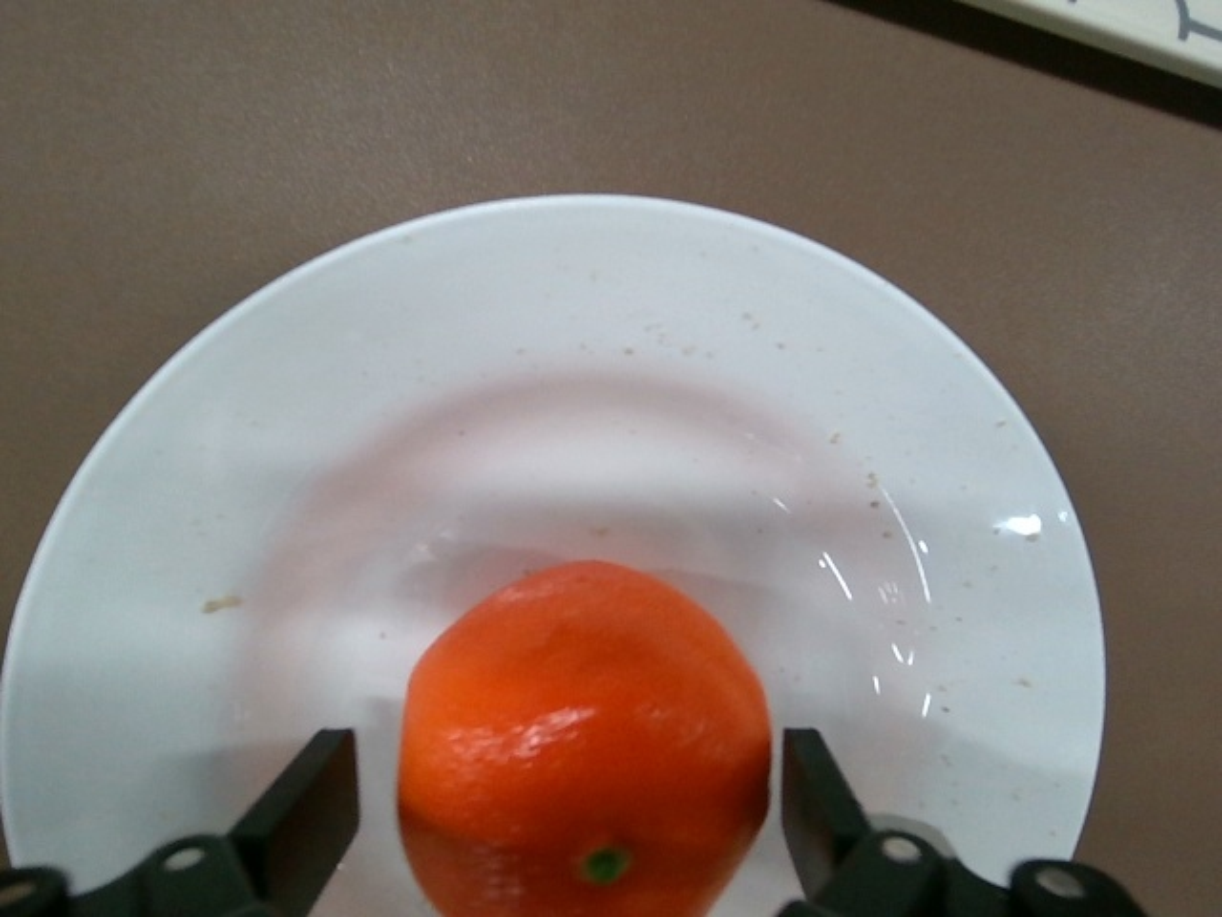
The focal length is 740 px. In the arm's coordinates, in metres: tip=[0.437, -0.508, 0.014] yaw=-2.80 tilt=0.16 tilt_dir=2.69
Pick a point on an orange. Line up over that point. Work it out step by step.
Orange: at (589, 736)
Where the gripper would land: (570, 746)
Error right in the picture ~ 0.001 m
Error up in the picture ~ 0.027 m
Picture right, in the arm's axes = (cos(yaw), sin(yaw)) = (cos(-2.80), sin(-2.80)) = (-0.942, -0.335)
Picture up, in the arm's axes = (-sin(yaw), cos(yaw)) = (0.335, -0.942)
Move = error right * picture right + error up * picture up = 0.001 * (-0.942, -0.335) + 0.027 * (0.335, -0.942) = (0.008, -0.026) m
Goal = tip + move = (0.437, -0.508) + (0.008, -0.026) = (0.445, -0.534) m
Length of the move = sqrt(0.008**2 + (-0.026)**2) = 0.027 m
Lined up before moving (within 0.02 m)? 0.027 >= 0.02, so no
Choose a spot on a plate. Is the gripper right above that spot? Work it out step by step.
Plate: at (573, 323)
Where the gripper would land: (570, 746)
Error right in the picture ~ 0.003 m
Error up in the picture ~ 0.092 m
Picture right, in the arm's axes = (cos(yaw), sin(yaw)) = (cos(-2.80), sin(-2.80)) = (-0.942, -0.335)
Picture up, in the arm's axes = (-sin(yaw), cos(yaw)) = (0.335, -0.942)
Move = error right * picture right + error up * picture up = 0.003 * (-0.942, -0.335) + 0.092 * (0.335, -0.942) = (0.028, -0.088) m
Goal = tip + move = (0.437, -0.508) + (0.028, -0.088) = (0.465, -0.596) m
Length of the move = sqrt(0.028**2 + (-0.088)**2) = 0.092 m
Lined up (within 0.02 m)? 0.092 >= 0.02, so no
